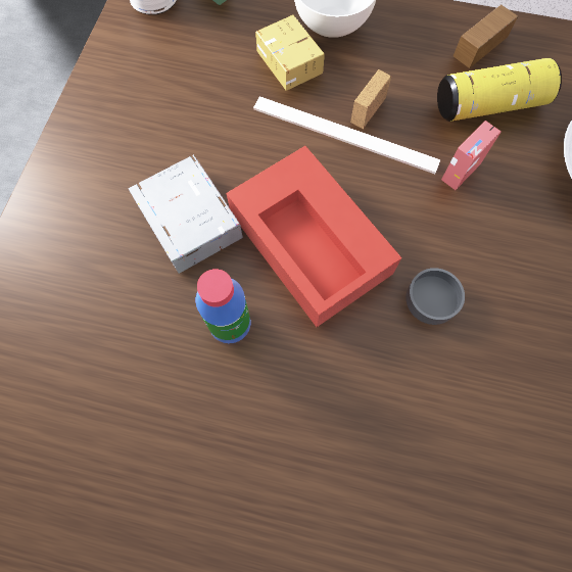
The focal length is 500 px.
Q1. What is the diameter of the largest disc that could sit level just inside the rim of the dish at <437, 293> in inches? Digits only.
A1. 2.0

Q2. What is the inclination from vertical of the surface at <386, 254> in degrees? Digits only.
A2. 90

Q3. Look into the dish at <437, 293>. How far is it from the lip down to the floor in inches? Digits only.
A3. 0.6

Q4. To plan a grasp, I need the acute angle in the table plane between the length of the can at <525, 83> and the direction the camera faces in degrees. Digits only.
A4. 79

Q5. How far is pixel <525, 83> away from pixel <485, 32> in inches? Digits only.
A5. 3.9

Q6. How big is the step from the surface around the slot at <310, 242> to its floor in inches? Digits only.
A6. 0.8

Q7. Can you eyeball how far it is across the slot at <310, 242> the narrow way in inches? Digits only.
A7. 2.1

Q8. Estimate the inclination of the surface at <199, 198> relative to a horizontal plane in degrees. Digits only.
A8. 0

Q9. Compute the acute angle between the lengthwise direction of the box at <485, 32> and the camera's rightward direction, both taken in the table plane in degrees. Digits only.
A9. 43

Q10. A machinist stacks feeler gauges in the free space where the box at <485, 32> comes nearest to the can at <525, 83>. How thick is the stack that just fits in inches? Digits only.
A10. 1.3

